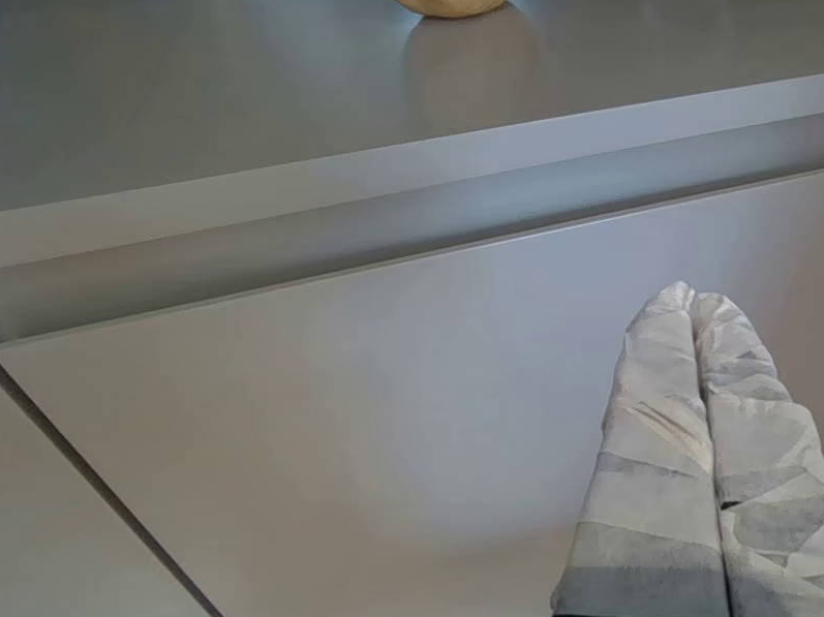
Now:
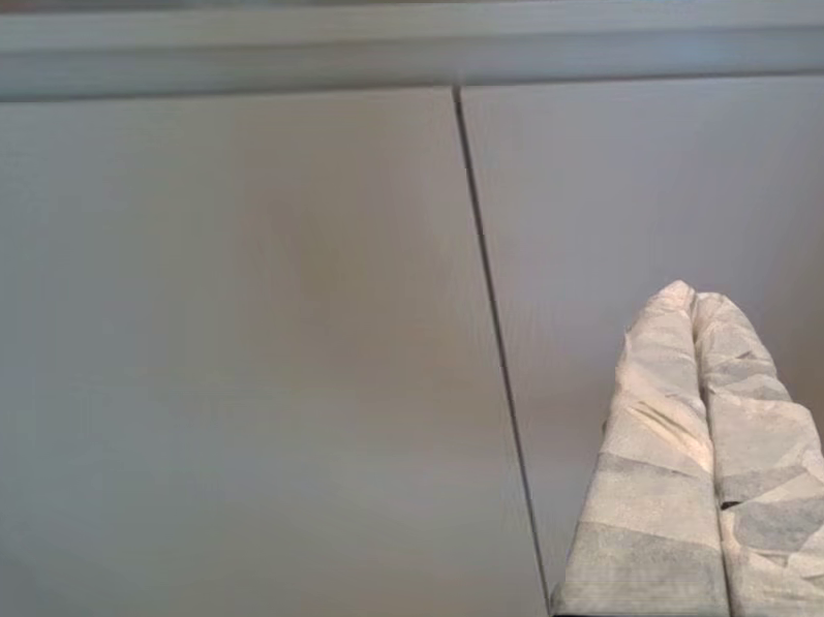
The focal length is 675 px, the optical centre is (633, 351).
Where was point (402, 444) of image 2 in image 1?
out of view
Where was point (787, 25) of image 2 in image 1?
[532, 155]
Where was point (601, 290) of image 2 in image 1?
[361, 510]
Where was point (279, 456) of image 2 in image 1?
out of view
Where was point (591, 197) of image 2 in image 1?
[304, 414]
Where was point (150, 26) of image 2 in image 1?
out of view
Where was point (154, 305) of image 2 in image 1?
out of view
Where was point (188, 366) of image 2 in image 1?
out of view
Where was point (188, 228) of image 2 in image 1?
out of view
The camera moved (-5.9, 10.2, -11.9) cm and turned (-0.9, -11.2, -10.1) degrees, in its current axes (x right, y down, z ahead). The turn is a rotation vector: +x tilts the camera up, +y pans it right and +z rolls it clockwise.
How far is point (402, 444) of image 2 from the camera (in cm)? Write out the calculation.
Match in image 1: out of view, so can't triangulate
Depth by eye ≈ 59.3 cm
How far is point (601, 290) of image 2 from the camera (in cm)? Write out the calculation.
Match in image 1: (361, 510)
Lens distortion: small
Without the rotation = (361, 510) rotated by (0.9, 11.2, 10.1) degrees = (484, 454)
Disparity in y = 454 − 290 = 164 px
Pixels from centre = 454 − 351 = 103 px
Depth = (focal length × move down − pixels from centre × move ahead) / disparity = (675 × 10.2 − 103 × (-11.9)) / 164 = (6885 − (-1225.7)) / 164 = 8110.7 / 164 = 49.5 cm
